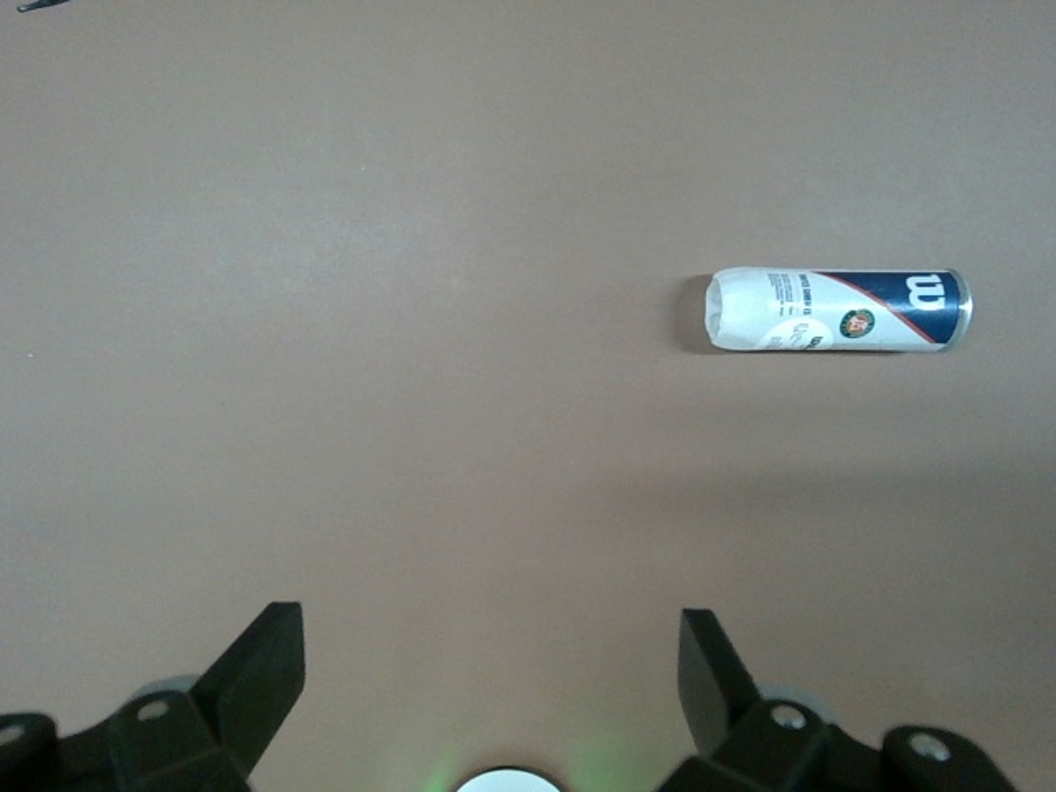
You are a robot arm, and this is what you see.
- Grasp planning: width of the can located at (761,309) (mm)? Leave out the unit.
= 70
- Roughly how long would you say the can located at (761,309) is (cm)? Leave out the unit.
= 22.7
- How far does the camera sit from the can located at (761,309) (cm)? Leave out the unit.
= 55.2
